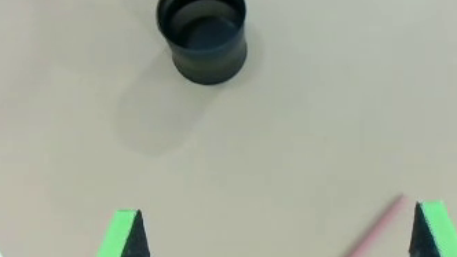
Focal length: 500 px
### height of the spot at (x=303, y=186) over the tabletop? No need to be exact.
It's 0 cm up.

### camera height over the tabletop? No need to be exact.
It's 51 cm up.

